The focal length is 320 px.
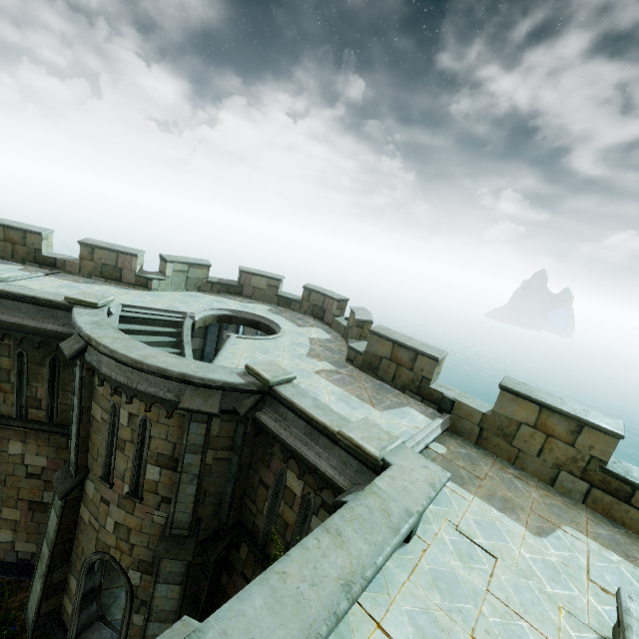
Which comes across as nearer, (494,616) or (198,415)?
(494,616)

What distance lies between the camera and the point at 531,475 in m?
7.59

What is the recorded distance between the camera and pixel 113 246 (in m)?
13.2

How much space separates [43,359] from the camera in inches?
410

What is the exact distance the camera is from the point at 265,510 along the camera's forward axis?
8438mm

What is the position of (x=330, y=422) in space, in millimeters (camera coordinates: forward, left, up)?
(6789, -244, -2196)

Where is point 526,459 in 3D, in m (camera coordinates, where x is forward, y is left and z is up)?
(7.67, -4.97, -3.37)

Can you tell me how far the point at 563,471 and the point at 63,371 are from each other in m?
14.5

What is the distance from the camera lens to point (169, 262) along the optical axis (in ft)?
45.5

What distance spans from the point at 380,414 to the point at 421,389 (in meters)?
1.94

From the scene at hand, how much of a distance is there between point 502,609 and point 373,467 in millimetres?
2478

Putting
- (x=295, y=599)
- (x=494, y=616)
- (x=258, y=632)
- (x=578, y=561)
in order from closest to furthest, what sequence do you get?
(x=258, y=632) < (x=295, y=599) < (x=494, y=616) < (x=578, y=561)

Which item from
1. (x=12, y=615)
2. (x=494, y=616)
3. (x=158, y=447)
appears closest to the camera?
(x=494, y=616)

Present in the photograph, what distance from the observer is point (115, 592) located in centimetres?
1182

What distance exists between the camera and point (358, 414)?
7.73 m

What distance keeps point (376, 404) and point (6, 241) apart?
1551 cm

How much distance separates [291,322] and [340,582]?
11.1 metres

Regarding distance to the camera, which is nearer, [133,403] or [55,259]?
[133,403]

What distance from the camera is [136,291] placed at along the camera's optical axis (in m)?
13.2

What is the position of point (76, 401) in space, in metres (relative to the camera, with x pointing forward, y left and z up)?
(9.06, 6.90, -2.34)

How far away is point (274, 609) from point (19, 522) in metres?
14.0

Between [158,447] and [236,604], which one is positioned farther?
[158,447]

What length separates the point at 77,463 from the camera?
30.7 ft
